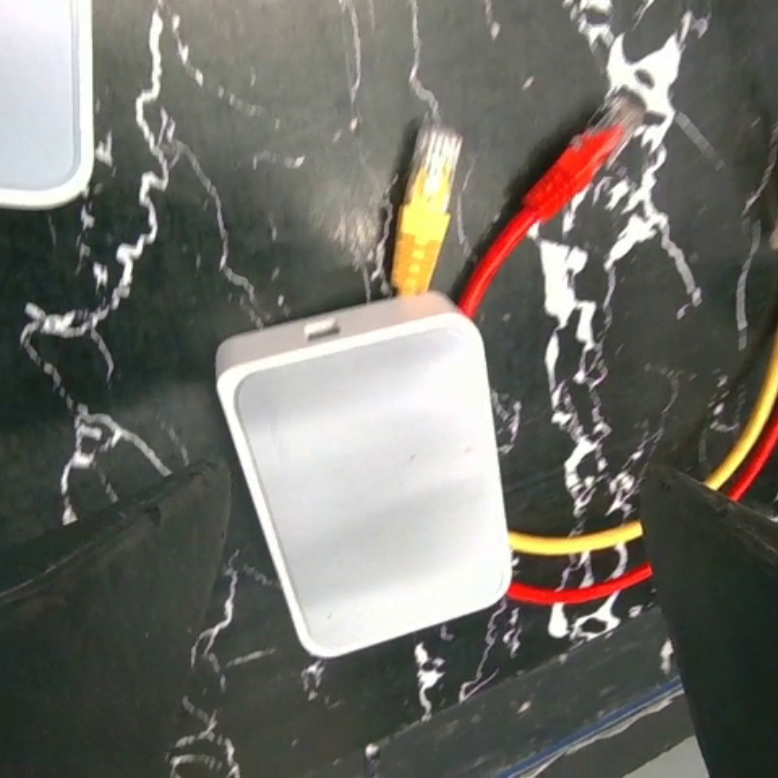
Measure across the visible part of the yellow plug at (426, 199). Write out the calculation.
Actual span ≈ 4.6 cm
Endpoints: (411, 294), (438, 126)
Span in the image = √((438 - 411)² + (294 - 126)²) = 170 px
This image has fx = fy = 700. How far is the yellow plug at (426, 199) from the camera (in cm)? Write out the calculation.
Distance from the camera = focal length × actual span / span in the image = 700 × 4.6 / 170 = 18.9 cm
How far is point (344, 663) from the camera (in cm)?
26.2
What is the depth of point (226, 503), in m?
0.151
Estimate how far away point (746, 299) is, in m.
0.280
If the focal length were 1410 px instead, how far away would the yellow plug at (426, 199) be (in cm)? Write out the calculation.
Distance from the camera = focal length × actual span / span in the image = 1410 × 4.6 / 170 = 38.2 cm
